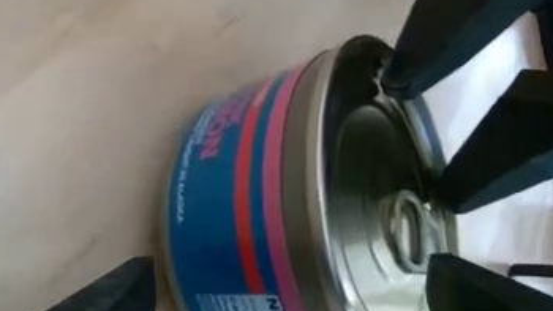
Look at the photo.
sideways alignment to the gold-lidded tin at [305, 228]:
0.003m right.
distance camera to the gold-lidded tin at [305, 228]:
0.101m.
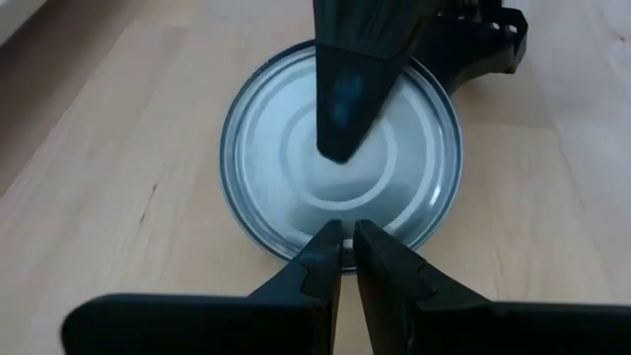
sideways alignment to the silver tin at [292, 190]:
0.020m left.
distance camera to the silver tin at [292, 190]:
0.116m.
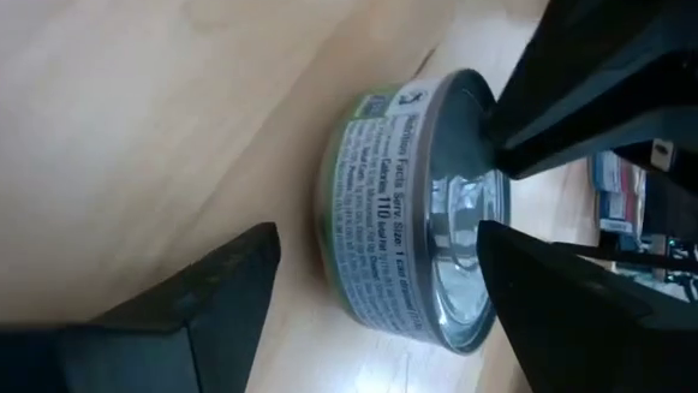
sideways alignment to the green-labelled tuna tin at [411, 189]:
0.008m right.
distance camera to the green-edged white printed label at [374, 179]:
0.099m.
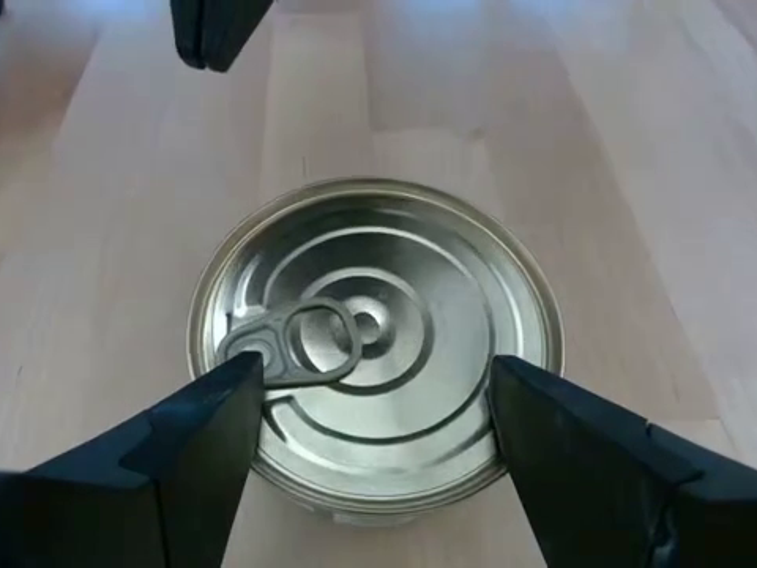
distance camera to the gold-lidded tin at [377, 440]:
0.103m.
